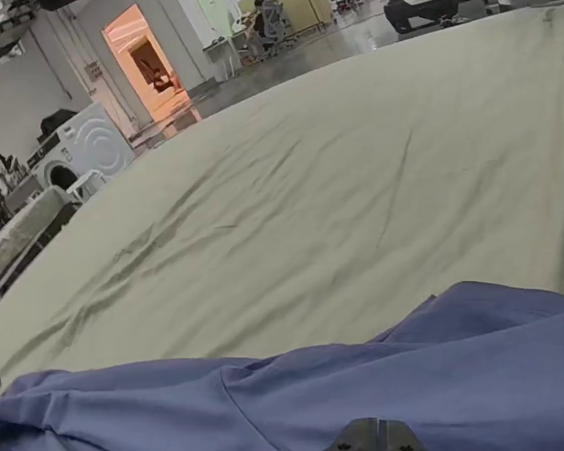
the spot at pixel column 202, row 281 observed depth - 398 mm
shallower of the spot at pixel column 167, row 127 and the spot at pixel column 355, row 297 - the spot at pixel column 355, row 297
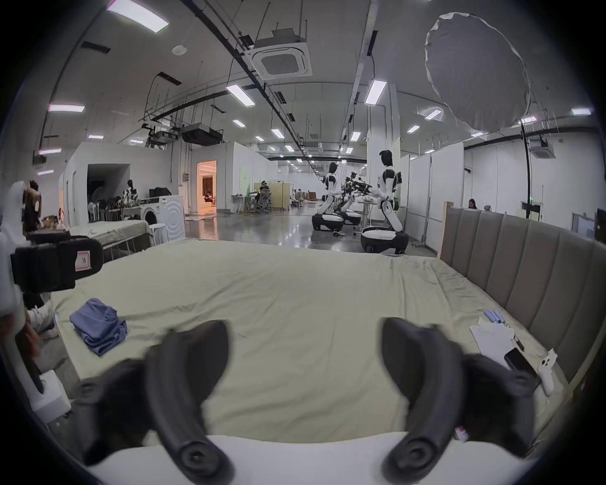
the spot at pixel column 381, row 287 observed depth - 635 mm
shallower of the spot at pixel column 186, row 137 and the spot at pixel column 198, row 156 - the spot at pixel column 186, row 137
